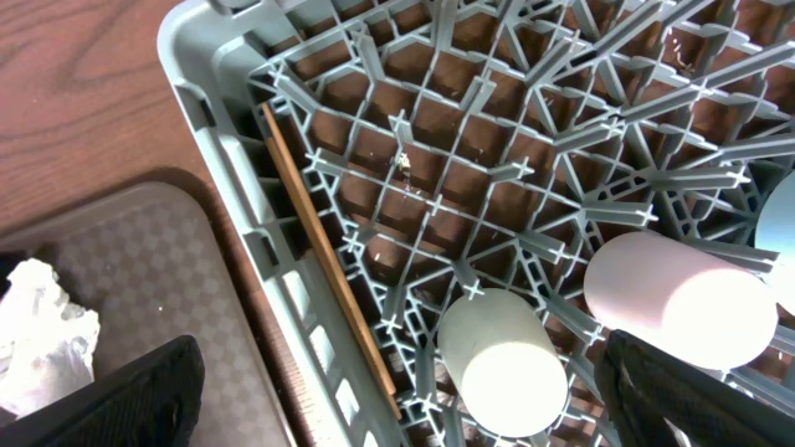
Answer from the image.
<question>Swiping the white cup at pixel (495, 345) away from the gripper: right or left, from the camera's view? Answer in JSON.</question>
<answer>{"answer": "right"}</answer>
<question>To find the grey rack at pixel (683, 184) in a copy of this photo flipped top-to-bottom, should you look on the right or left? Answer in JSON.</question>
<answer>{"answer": "right"}</answer>
